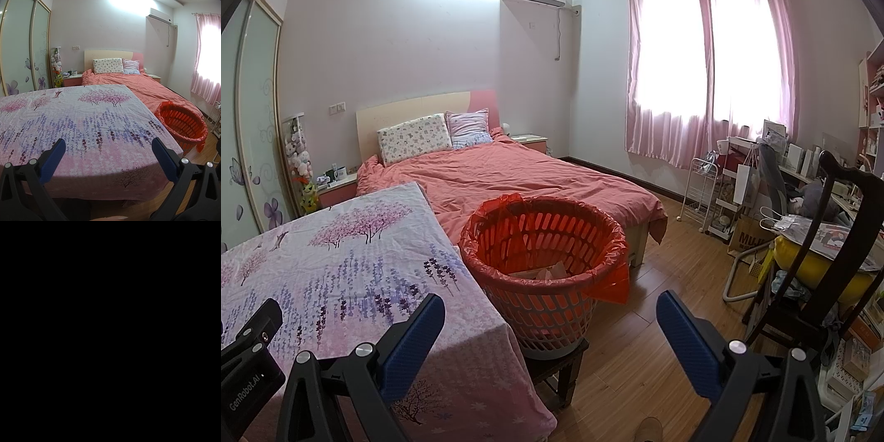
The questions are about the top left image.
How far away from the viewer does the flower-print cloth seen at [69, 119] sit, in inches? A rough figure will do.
Approx. 13 inches
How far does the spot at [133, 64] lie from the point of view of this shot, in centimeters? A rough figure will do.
Approx. 231 centimeters
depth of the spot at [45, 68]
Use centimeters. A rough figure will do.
Approx. 179 centimeters
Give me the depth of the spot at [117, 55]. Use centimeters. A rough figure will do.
Approx. 222 centimeters
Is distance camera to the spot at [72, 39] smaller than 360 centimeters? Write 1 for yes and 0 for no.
1
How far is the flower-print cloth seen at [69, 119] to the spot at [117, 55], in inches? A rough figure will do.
Approx. 91 inches
